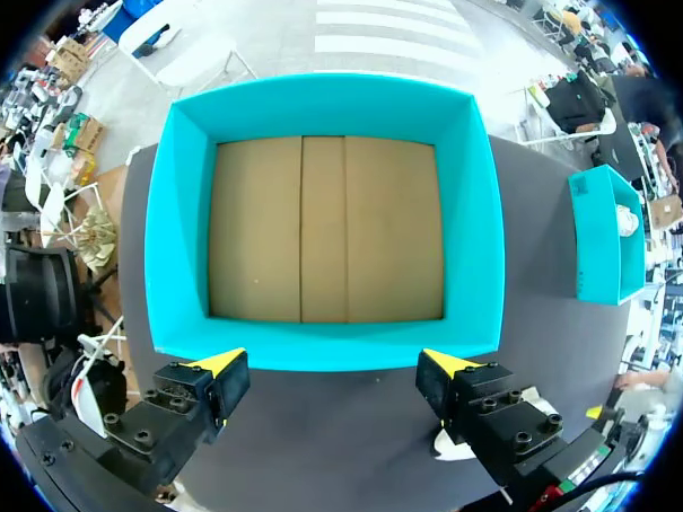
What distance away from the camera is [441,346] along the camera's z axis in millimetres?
221

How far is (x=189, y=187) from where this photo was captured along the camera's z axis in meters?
0.265

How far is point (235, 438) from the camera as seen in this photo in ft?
1.048

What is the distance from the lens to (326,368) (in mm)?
194

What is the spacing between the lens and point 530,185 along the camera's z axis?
1.171 ft

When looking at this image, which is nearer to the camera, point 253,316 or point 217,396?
point 217,396

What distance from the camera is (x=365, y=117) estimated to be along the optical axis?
0.936 feet

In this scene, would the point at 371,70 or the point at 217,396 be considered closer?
the point at 217,396

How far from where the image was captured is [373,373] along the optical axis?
334mm

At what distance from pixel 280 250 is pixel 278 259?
0.013 meters

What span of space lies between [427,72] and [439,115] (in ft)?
4.515

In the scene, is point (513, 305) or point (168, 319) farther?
point (513, 305)

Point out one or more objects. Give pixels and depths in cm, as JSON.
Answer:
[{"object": "shoebox", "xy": [327, 99], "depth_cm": 24.5}]

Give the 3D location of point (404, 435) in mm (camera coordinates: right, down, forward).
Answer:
(118, 326, 333)

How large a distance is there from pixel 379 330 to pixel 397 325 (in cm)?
3.6

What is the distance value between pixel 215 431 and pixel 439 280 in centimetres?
33.8

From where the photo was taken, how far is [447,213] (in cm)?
32.2

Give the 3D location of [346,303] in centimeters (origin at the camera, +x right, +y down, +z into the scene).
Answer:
(0.6, 6.7, 32.8)
